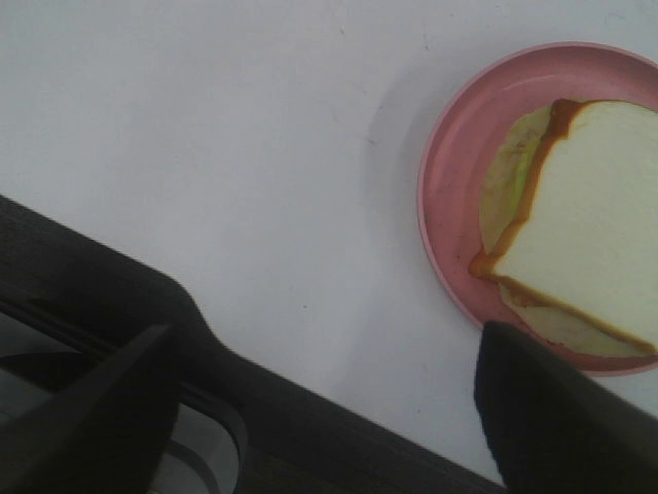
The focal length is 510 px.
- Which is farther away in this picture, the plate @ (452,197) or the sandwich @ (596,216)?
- I think the plate.
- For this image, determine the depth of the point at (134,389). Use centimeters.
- It's roughly 9.3 cm from the lens.
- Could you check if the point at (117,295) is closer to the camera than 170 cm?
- yes
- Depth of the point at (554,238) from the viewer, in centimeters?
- It's 28.7 cm away.
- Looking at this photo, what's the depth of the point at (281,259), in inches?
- About 13.0 in from the camera.
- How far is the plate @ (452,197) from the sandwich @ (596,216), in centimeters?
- Somewhere around 8.4 cm.
